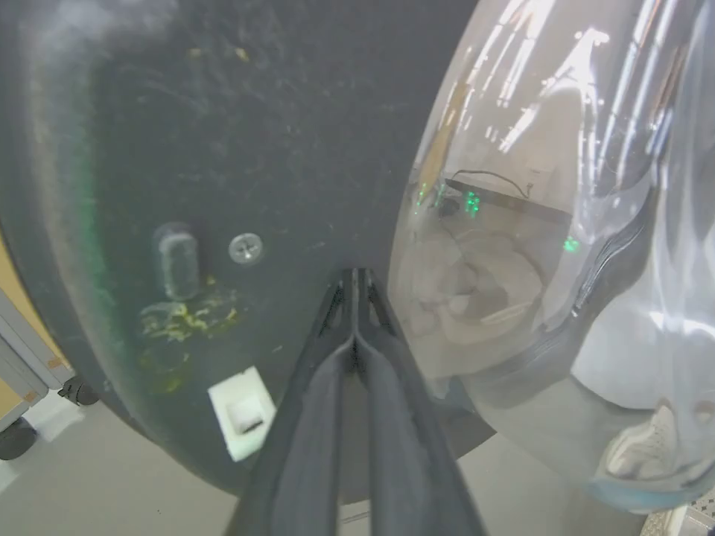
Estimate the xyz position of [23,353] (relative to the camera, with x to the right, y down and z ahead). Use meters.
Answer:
(-0.566, 0.145, 0.600)

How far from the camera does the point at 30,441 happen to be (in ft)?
2.177

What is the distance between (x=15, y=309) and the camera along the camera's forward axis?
1.857ft

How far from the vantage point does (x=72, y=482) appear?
0.598m

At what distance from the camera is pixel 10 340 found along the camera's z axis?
57.8cm

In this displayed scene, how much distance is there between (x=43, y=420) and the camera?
70.9cm

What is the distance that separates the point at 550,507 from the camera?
1.590 feet

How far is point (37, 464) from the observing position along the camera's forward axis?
0.633 metres

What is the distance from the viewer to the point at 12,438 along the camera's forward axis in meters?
0.636

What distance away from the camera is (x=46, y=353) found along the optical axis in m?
0.626

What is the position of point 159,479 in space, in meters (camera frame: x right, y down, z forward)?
(-0.326, 0.346, 0.591)
